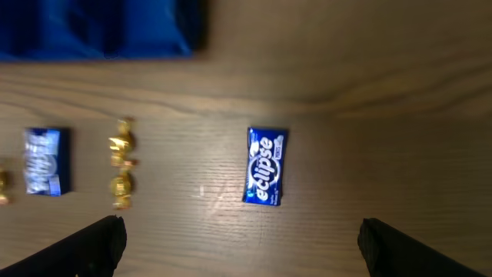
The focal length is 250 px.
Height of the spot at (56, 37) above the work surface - 1.5 cm
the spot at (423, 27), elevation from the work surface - 0.0 cm
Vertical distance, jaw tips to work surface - 17.5 cm
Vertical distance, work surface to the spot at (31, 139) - 2.4 cm
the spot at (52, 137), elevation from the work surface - 2.4 cm
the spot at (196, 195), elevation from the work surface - 0.0 cm
